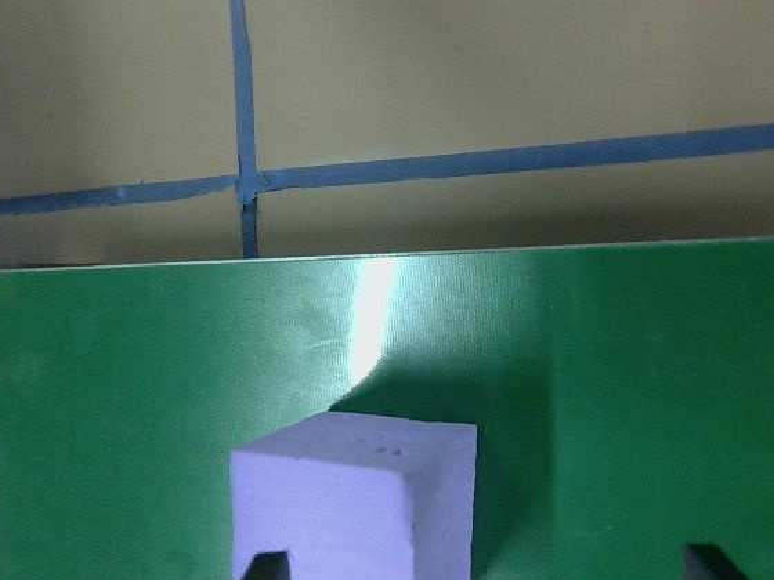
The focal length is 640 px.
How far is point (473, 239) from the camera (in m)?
0.281
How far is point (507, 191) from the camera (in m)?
0.274
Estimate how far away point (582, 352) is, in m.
0.206
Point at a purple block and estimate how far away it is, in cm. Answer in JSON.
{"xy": [365, 496], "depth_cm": 18.5}
